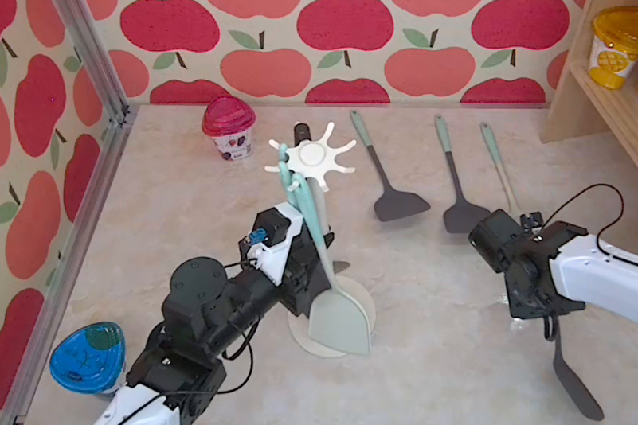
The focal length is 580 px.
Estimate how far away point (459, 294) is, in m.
0.96
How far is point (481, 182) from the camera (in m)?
1.11
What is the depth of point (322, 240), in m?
0.68
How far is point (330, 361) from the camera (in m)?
0.89
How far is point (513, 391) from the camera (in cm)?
86.4
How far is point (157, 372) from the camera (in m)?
0.60
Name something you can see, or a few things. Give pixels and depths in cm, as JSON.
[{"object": "yellow mango cup", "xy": [622, 33], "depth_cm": 90.9}, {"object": "wooden shelf unit", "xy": [625, 84], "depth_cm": 96.3}, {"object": "blue plastic bowl", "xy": [89, 358], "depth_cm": 79.2}, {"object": "pink lid yogurt cup", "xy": [227, 121], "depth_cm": 107.2}]
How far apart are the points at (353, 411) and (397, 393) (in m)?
0.07
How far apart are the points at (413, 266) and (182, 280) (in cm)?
49.4
